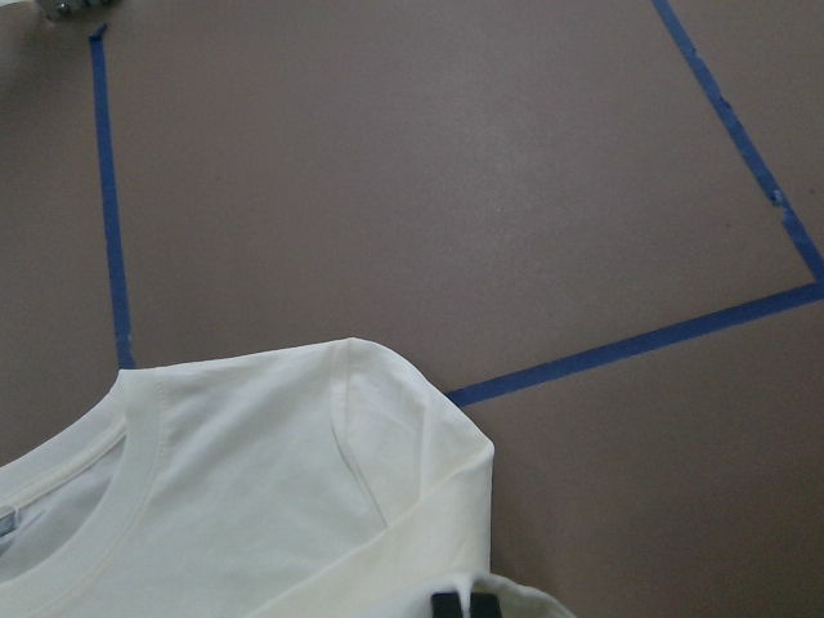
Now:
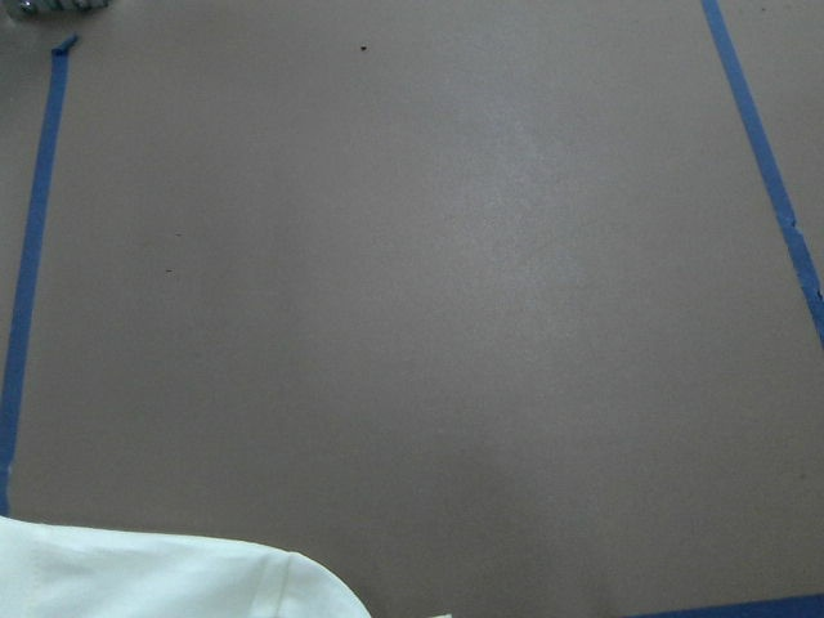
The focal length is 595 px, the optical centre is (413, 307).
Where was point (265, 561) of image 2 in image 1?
[332, 350]
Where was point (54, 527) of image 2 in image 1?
[169, 365]
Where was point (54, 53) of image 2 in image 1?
[91, 39]
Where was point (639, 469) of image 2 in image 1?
[603, 241]
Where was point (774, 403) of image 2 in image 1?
[699, 177]
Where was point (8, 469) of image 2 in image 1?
[128, 337]
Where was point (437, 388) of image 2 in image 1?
[439, 216]
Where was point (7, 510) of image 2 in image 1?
[133, 364]
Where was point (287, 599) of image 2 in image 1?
[354, 373]
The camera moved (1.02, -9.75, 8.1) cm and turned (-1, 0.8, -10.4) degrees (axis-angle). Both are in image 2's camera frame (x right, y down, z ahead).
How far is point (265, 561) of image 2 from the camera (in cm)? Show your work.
In image 1: (332, 350)
Lens distortion: small
With the camera's turn undone = (332, 350) rotated by (1, -0.8, 10.4) degrees = (318, 324)
Shift in y = 324 - 561 = -237 px
Pixels from centre = 324 - 307 = 17 px
Depth = (focal length * move down - pixels from centre * move ahead) / shift = (595 * (-9.75) - 17 * 8.1) / (-237) = (-5801.25 - 137.7) / (-237) = -5938.95 / (-237) = 25.1 cm
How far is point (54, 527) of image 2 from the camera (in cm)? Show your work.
In image 1: (169, 365)
Lens distortion: small
With the camera's turn undone = (169, 365) rotated by (1, -0.8, 10.4) degrees = (154, 309)
Shift in y = 309 - 527 = -218 px
Pixels from centre = 309 - 307 = 2 px
Depth = (focal length * move down - pixels from centre * move ahead) / shift = (595 * (-9.75) - 2 * 8.1) / (-218) = (-5801.25 - 16.2) / (-218) = -5817.45 / (-218) = 26.7 cm
